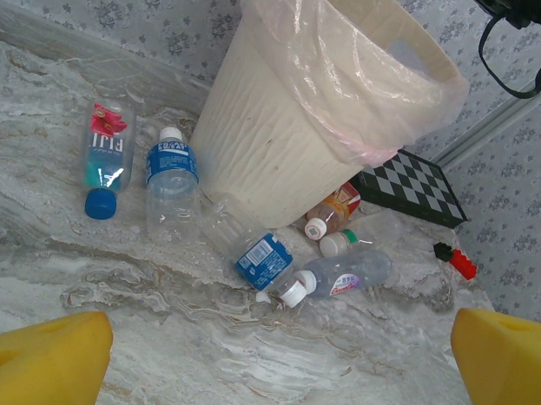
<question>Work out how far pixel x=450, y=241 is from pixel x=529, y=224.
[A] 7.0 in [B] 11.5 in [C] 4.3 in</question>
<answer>A</answer>
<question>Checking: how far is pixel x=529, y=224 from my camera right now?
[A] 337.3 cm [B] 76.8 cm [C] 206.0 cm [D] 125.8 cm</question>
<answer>B</answer>
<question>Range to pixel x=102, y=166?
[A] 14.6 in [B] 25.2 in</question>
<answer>A</answer>
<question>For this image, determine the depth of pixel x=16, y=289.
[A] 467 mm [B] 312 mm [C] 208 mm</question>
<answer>B</answer>
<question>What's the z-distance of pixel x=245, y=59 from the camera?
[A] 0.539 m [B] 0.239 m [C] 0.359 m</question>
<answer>C</answer>
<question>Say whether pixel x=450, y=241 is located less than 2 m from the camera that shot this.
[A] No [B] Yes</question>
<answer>B</answer>
